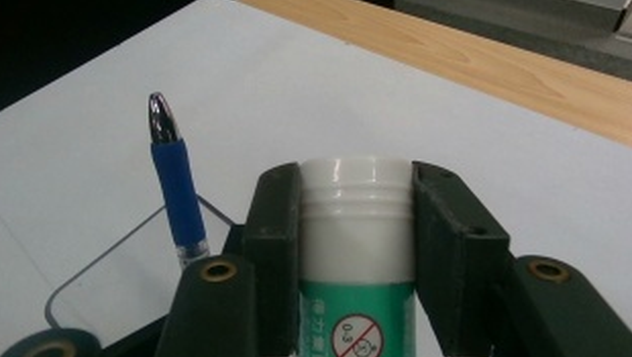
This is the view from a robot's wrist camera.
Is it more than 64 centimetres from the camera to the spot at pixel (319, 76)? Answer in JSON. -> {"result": false}
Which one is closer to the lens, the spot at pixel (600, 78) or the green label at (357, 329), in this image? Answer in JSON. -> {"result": "green label at (357, 329)"}
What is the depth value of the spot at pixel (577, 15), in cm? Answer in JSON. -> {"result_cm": 145.4}
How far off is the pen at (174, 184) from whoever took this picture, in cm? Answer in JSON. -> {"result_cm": 15.0}
